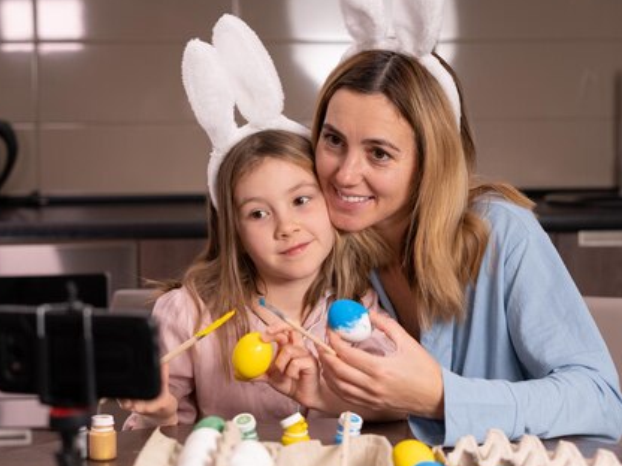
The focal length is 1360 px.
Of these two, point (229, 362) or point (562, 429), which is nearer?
point (562, 429)

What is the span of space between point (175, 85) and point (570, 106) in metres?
1.05

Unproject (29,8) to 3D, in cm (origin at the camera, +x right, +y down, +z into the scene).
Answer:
(-73, -58, 353)

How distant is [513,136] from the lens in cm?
363

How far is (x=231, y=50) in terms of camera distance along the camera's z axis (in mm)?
1947

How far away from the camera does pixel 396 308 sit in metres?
2.04

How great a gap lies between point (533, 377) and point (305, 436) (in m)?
0.47

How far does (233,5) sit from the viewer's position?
140 inches

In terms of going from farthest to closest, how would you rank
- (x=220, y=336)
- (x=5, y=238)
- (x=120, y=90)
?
1. (x=120, y=90)
2. (x=5, y=238)
3. (x=220, y=336)

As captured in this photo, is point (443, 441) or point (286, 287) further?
point (286, 287)

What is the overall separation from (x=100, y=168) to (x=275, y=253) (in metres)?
1.71

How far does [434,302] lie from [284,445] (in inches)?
19.2

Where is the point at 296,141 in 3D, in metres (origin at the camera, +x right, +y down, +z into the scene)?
(-0.02, -0.14, 2.00)

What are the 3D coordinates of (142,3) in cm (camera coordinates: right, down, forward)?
(-44, -60, 355)

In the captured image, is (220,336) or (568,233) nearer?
(220,336)

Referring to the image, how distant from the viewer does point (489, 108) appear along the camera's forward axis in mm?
3615

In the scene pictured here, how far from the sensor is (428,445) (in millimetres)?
1622

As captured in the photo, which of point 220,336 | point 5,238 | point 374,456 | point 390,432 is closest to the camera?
point 374,456

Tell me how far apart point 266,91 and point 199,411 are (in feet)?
1.62

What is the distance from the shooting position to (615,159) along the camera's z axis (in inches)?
143

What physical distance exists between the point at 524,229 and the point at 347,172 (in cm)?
26

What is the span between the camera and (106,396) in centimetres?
107

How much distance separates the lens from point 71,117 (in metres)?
3.56
